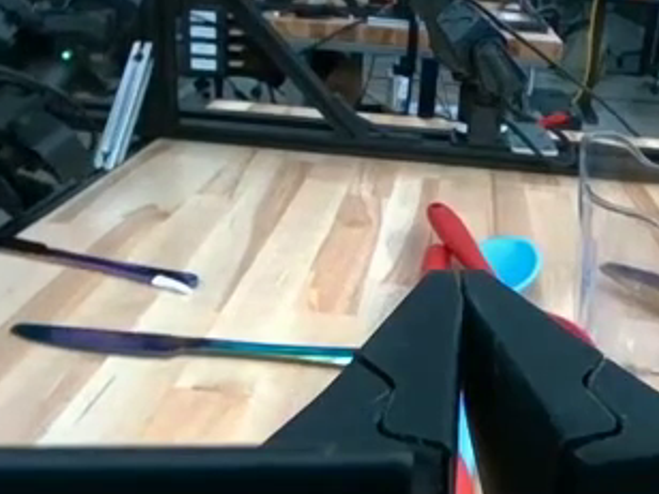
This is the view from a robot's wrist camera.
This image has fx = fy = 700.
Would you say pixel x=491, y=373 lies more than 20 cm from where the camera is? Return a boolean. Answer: false
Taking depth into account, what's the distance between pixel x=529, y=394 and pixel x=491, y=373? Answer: 1.4 cm
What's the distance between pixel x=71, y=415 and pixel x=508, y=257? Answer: 29.6 cm
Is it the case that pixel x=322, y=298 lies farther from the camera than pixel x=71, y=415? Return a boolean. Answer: true
